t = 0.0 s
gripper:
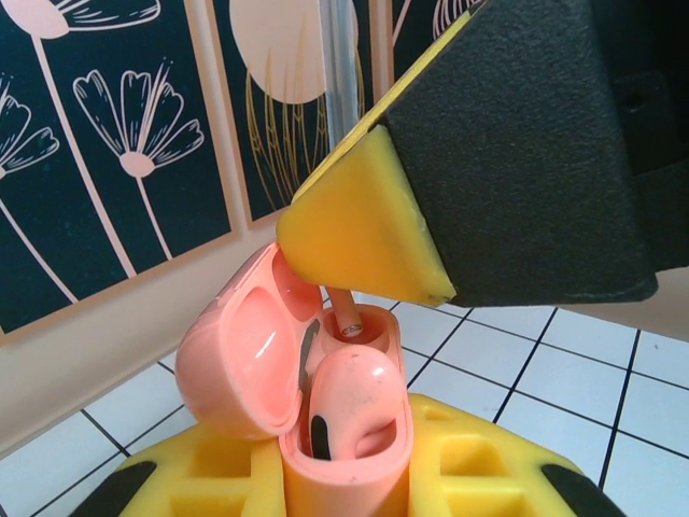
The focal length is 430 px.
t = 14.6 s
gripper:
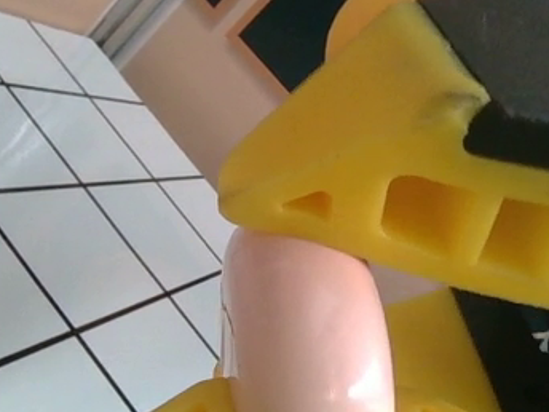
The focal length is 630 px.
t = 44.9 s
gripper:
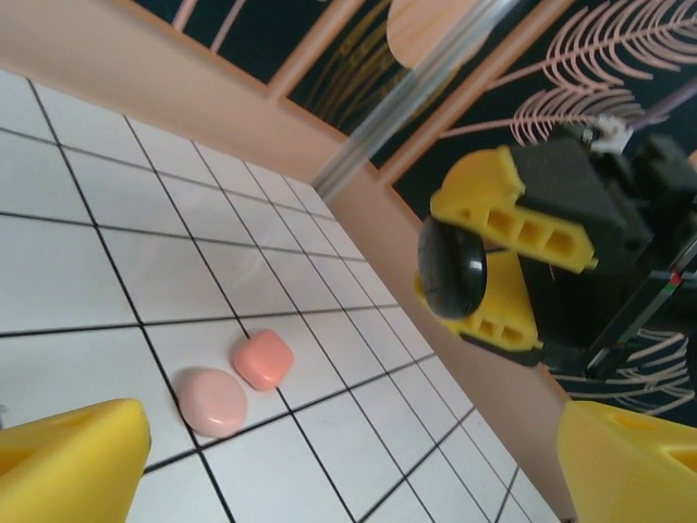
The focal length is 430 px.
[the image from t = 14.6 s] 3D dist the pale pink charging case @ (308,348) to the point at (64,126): 46 centimetres
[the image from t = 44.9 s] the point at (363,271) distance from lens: 73 centimetres
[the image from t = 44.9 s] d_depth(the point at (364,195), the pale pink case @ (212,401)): 59 centimetres
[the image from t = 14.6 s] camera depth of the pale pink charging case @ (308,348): 7 centimetres
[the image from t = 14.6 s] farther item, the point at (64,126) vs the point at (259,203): the point at (64,126)
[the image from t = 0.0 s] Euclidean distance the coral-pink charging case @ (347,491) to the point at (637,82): 7 centimetres
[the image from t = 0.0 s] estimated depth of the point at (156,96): 52 centimetres
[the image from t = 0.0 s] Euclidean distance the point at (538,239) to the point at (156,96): 56 centimetres
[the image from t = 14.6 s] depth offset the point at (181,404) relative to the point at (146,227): -40 centimetres
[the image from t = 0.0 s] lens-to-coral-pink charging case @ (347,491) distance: 6 centimetres
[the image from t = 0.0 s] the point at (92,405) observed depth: 50 centimetres
